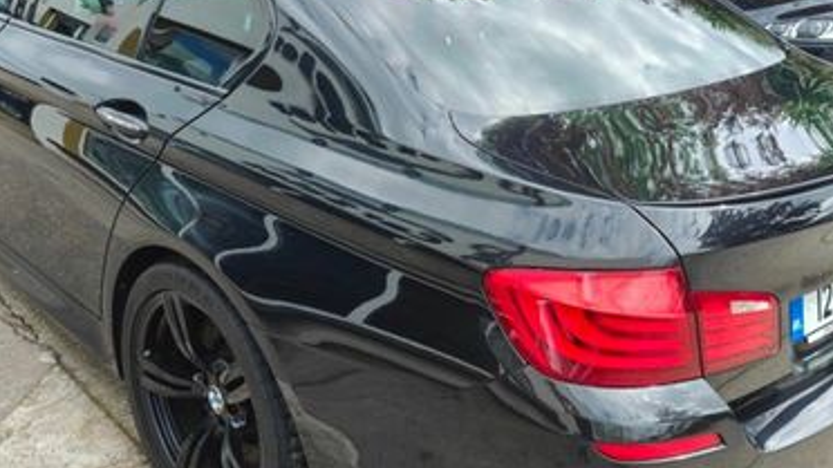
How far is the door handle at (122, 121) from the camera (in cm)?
211.2
